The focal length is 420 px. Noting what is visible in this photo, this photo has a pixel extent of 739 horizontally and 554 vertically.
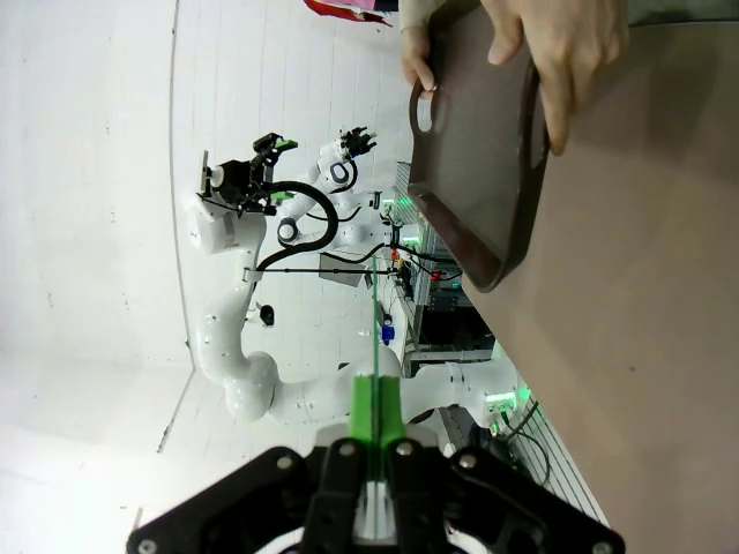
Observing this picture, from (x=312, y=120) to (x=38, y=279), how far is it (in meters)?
3.002

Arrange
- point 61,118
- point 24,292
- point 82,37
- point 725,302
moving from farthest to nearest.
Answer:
point 24,292 > point 61,118 > point 82,37 > point 725,302

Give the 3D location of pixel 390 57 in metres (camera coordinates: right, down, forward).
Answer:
(0.151, -1.622, 2.632)

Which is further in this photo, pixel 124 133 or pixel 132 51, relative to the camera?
pixel 124 133

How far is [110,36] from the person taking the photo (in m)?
2.292

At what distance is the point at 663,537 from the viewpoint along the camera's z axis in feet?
1.039

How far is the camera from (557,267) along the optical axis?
613 mm

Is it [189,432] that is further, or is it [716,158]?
[189,432]

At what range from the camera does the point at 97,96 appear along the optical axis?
8.157ft

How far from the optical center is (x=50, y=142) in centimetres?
257.5

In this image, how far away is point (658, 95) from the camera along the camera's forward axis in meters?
0.361

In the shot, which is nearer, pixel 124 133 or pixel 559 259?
pixel 559 259

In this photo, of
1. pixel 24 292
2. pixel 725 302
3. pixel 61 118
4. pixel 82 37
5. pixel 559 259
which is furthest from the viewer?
pixel 24 292

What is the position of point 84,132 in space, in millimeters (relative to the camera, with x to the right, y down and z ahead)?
(-2267, -1227, 2593)

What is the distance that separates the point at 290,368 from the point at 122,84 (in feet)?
9.155

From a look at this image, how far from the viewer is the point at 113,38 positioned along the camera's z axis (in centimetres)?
230.8

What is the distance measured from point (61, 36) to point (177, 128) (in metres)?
1.431

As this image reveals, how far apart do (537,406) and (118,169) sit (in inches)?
128.60

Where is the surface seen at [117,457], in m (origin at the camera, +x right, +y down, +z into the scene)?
(-1.943, 1.321, 2.589)

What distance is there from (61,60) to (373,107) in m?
2.601

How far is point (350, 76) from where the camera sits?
2.674m

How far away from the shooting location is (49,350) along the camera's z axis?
11.218 ft

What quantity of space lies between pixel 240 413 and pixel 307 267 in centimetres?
219.9
